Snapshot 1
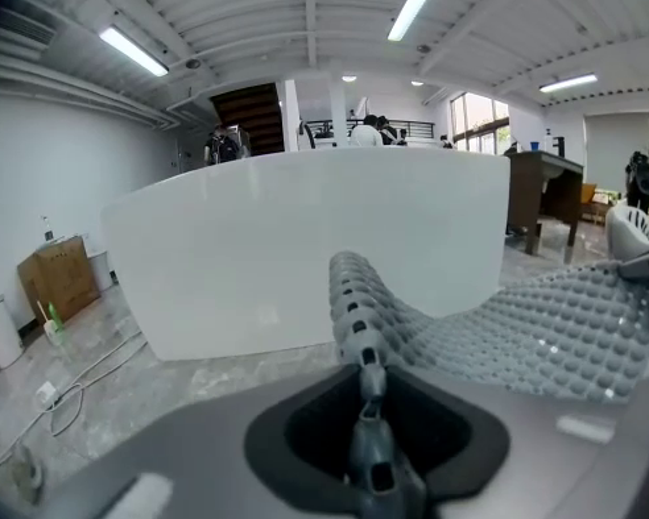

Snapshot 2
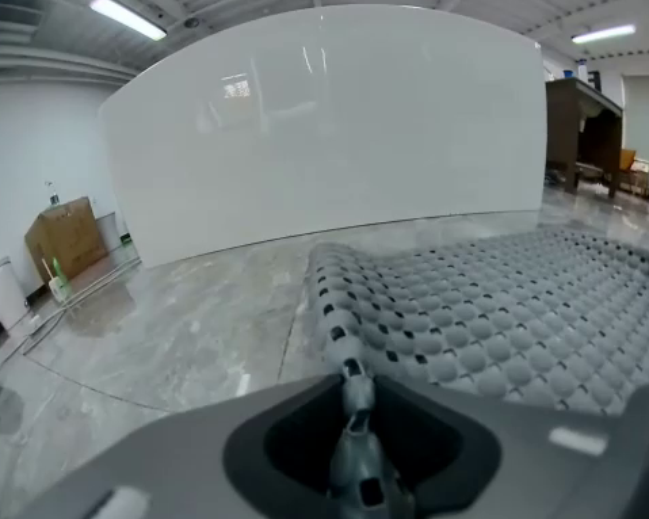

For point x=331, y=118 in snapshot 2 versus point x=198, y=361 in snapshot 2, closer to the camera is point x=198, y=361 in snapshot 2.
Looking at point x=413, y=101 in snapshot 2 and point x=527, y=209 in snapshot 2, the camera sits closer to point x=413, y=101 in snapshot 2.
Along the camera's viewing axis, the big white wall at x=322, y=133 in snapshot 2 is 428 millimeters out.
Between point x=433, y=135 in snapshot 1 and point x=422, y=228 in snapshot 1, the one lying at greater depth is point x=433, y=135 in snapshot 1.
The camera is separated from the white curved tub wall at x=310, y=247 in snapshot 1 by 514 millimeters.
